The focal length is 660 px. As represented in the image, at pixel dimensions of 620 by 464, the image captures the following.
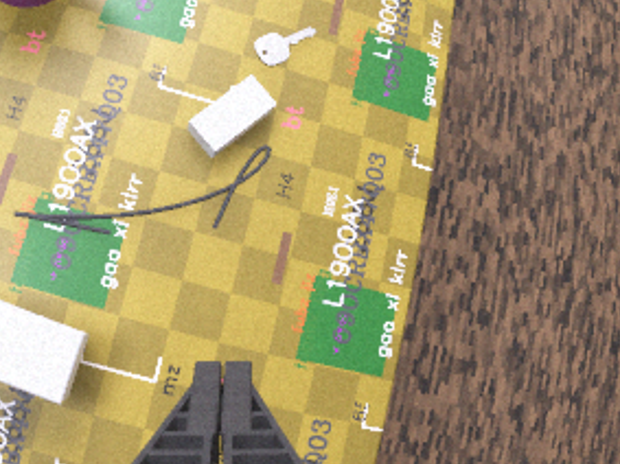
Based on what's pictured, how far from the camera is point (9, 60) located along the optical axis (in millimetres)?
404

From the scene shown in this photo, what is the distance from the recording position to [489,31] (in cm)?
138.9

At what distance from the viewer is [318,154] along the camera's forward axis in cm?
45.5

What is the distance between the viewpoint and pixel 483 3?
55.09 inches

